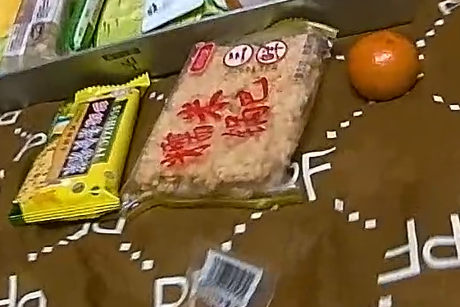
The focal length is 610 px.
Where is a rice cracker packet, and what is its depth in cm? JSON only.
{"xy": [239, 121], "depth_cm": 27.3}
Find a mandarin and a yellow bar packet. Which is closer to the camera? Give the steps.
Mandarin: at (384, 66), depth ≈ 26.4 cm
Yellow bar packet: at (83, 154), depth ≈ 30.6 cm
Depths: 26.4 < 30.6
Closer to the camera: mandarin
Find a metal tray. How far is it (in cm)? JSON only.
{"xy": [157, 64], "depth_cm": 35.4}
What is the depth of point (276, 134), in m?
0.26
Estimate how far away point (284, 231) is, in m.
0.24
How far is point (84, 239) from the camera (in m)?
0.28
